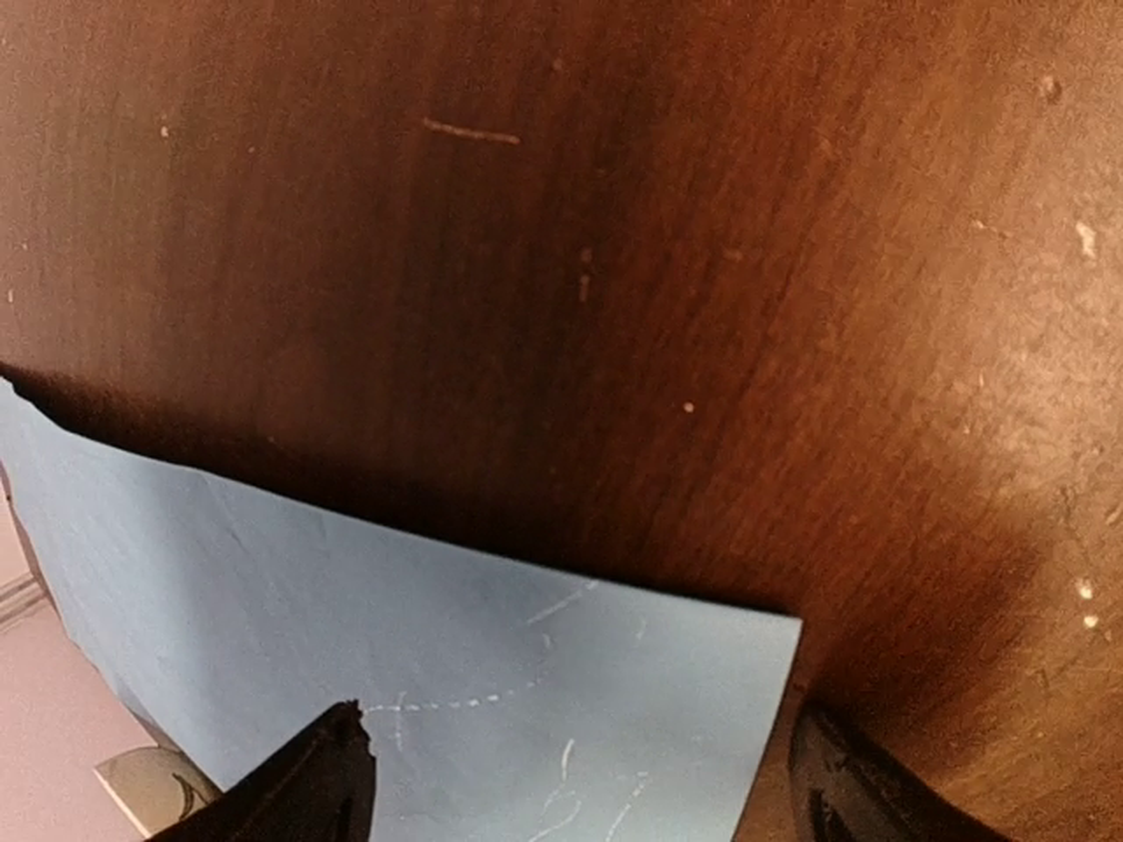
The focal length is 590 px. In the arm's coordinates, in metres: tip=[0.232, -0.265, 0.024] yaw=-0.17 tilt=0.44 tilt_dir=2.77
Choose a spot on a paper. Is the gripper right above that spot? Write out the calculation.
Paper: pixel (551, 706)
Going straight down, the gripper lands at: (617, 691)
Offset right in the picture ~ -0.014 m
Offset up in the picture ~ -0.011 m
Picture right, in the arm's axes = (cos(yaw), sin(yaw)) = (cos(-0.17), sin(-0.17)) = (0.986, -0.169)
Picture up, in the arm's axes = (-sin(yaw), cos(yaw)) = (0.169, 0.986)
Move = offset right * picture right + offset up * picture up = -0.014 * (0.986, -0.169) + (-0.011) * (0.169, 0.986) = (-0.016, -0.008) m
Goal = tip + move = (0.232, -0.265) + (-0.016, -0.008) = (0.216, -0.273) m
Distance to move = sqrt((-0.016)**2 + (-0.008)**2) = 0.018 m
Lined up (within 0.02 m)? 0.018 < 0.02, so yes
